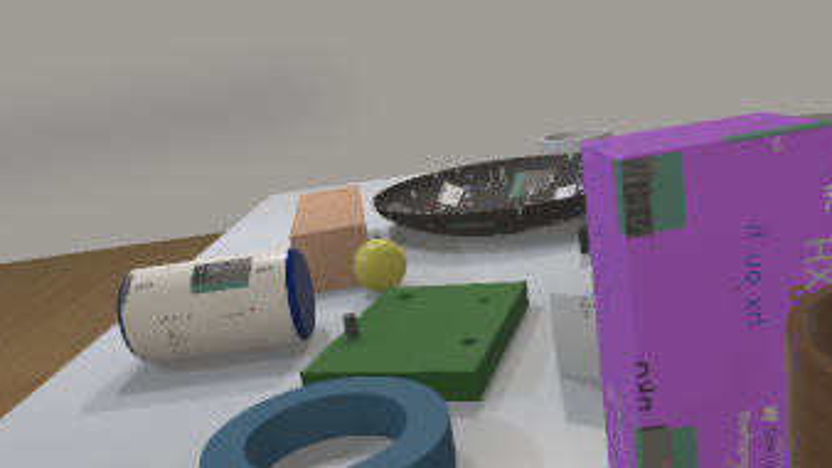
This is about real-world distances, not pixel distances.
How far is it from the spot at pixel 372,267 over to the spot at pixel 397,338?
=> 142 millimetres
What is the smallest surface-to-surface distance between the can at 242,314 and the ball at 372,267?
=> 52 millimetres
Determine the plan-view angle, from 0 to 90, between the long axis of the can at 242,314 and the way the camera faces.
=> 86°
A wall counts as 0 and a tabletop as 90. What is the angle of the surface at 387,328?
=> 90°
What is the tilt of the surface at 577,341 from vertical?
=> 0°
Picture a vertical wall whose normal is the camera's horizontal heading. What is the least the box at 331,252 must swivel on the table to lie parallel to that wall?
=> 84°
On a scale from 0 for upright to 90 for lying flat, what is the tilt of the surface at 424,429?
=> 90°
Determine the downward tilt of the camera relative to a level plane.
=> 13°
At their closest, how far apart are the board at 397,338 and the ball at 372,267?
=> 31 millimetres
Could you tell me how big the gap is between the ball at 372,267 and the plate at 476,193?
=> 80 millimetres
